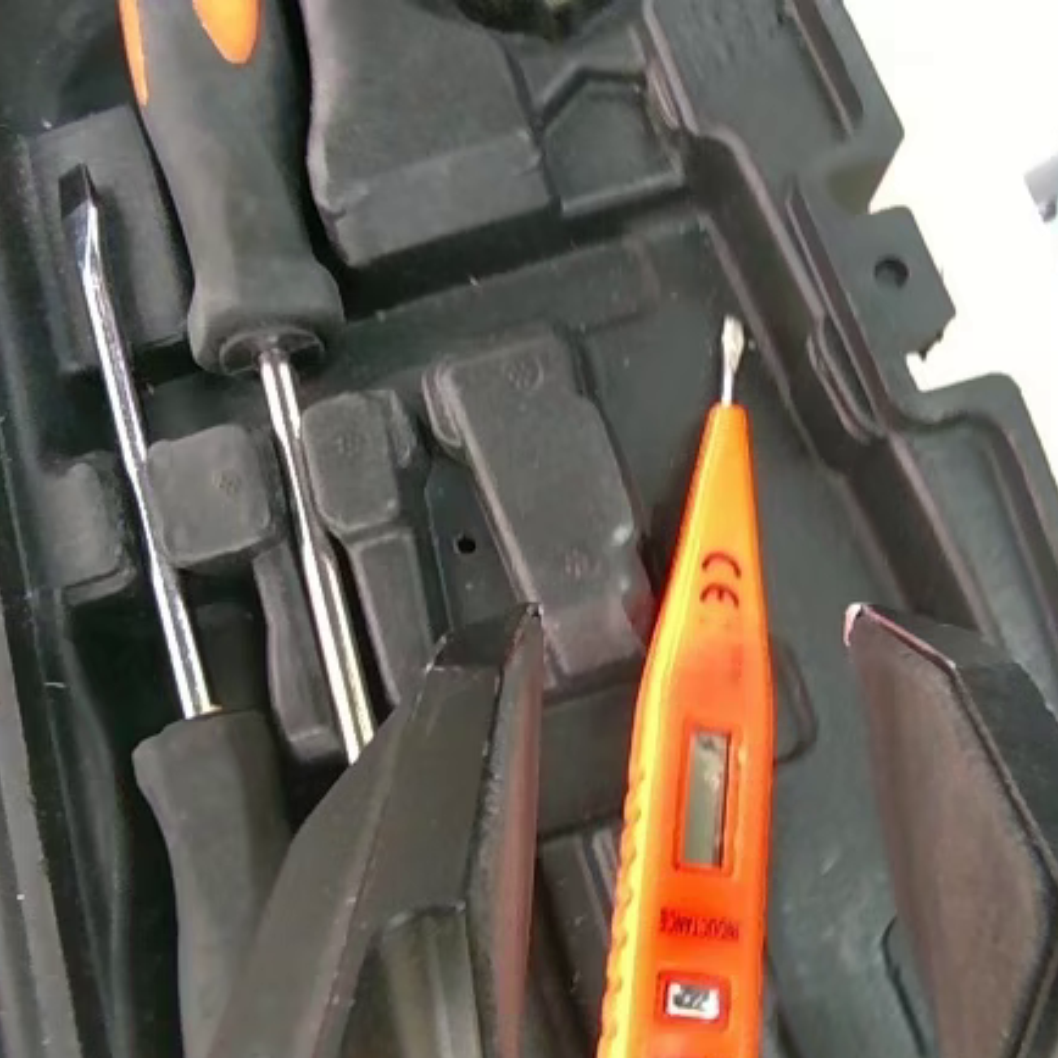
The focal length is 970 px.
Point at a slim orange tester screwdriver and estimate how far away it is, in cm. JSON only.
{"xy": [683, 976], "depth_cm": 11.1}
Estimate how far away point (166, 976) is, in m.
0.129
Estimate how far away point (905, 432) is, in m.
0.132
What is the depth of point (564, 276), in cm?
15.9
